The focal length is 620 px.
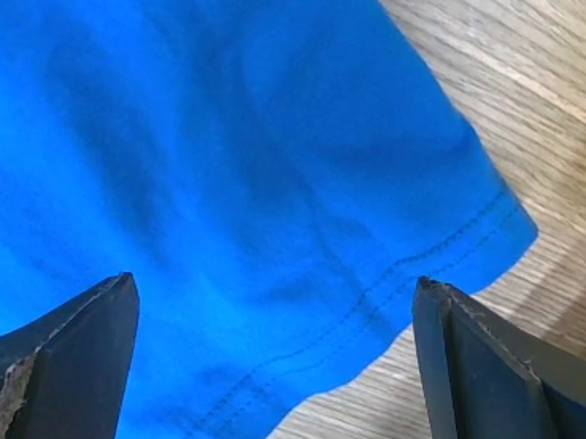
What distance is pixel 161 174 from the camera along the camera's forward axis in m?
0.167

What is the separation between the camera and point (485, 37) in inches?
6.48

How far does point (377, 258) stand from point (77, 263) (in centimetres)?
8.7

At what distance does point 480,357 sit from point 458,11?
0.094m

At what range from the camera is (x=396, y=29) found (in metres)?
0.158

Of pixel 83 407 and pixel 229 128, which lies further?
pixel 229 128

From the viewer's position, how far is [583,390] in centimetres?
8.2

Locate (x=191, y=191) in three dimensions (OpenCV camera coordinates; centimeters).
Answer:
(-2.8, -0.8, 16.9)

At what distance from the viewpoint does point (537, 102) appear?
17.5 cm

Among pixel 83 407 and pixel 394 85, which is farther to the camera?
pixel 394 85

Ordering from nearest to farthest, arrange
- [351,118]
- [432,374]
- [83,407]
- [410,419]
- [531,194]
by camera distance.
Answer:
[83,407] < [432,374] < [351,118] < [531,194] < [410,419]

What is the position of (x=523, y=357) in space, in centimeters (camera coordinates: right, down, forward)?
(3.5, 2.1, 9.5)

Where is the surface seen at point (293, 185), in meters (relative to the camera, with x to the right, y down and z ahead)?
(0.000, -0.009, 0.172)

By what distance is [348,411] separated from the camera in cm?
22.6

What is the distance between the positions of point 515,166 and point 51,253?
0.138m

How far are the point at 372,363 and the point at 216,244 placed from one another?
77mm

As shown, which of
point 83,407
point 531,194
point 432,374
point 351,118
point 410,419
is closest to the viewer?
point 83,407

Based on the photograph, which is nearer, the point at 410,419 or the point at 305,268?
the point at 305,268

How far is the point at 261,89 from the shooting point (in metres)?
0.161

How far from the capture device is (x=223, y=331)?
0.189m

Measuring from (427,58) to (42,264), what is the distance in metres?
0.123

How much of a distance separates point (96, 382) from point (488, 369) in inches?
2.84

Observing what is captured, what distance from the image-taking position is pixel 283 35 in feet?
0.512
